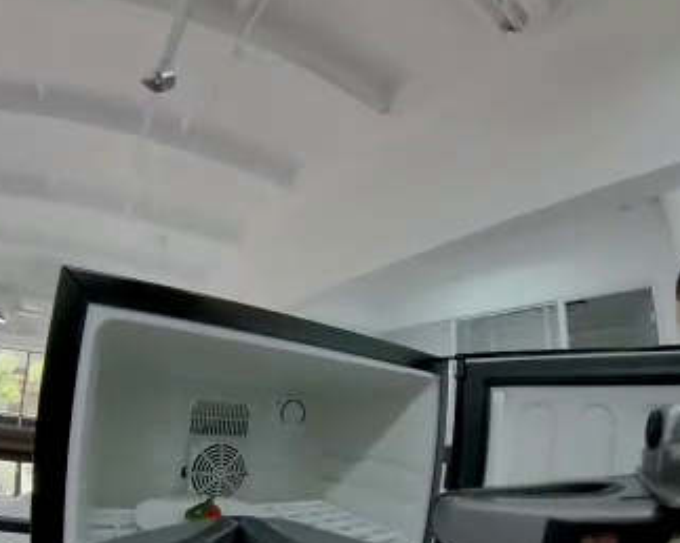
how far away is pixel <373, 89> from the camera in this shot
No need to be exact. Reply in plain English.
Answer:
It's about 103 inches away.
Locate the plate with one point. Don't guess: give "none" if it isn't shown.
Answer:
<156, 514>
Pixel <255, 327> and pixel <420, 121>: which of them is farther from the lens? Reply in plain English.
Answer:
Pixel <420, 121> sits farther back.
